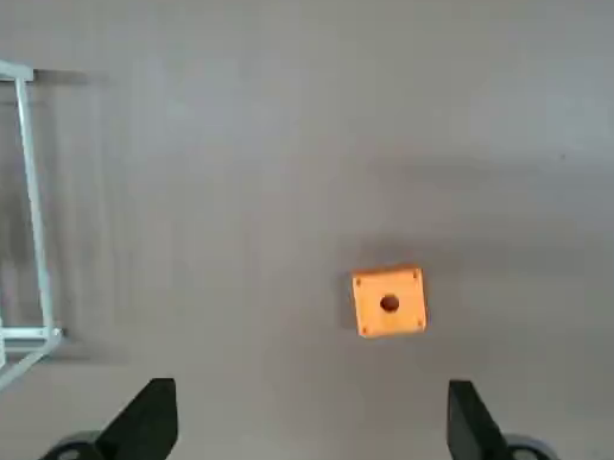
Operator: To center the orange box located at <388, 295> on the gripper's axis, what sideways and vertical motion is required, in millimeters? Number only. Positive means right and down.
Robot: 58, 61
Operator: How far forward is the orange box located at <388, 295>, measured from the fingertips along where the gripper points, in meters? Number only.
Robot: 0.36
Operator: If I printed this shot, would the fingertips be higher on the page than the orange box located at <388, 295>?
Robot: no
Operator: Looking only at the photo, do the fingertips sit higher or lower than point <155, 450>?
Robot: higher
